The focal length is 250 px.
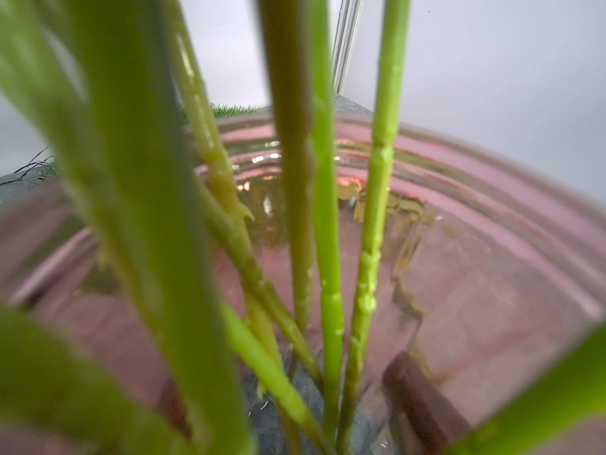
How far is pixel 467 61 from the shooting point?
0.501 metres

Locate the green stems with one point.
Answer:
(330,275)

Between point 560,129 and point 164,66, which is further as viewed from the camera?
point 560,129

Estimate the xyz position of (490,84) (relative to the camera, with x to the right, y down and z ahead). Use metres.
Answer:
(0.346, -0.250, 0.490)

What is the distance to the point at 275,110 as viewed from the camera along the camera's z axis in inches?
2.40

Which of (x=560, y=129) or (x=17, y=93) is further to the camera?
(x=560, y=129)

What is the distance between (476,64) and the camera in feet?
1.618

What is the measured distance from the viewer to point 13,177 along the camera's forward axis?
319 mm

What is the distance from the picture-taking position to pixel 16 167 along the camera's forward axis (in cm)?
33.3

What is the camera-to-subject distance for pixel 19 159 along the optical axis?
33.7 cm

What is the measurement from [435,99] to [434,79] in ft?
0.127

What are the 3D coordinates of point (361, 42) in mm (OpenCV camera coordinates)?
(137, -408, 603)

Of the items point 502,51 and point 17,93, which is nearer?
point 17,93

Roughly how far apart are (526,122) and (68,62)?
63.4 centimetres

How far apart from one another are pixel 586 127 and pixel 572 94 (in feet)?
0.181

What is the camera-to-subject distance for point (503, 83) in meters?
0.476

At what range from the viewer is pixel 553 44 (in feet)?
1.369

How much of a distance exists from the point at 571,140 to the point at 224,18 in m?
0.622
